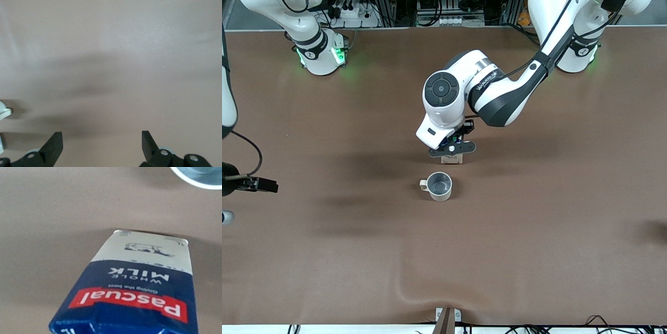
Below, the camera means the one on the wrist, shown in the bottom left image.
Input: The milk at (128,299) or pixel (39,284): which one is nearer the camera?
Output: The milk at (128,299)
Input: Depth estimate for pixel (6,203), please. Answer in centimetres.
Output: 34.6 centimetres
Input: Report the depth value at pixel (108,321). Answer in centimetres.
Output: 13.0 centimetres
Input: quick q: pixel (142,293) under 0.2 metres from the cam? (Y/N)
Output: Y
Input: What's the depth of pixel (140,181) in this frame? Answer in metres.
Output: 0.312 metres
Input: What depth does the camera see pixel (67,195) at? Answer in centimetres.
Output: 33.1 centimetres
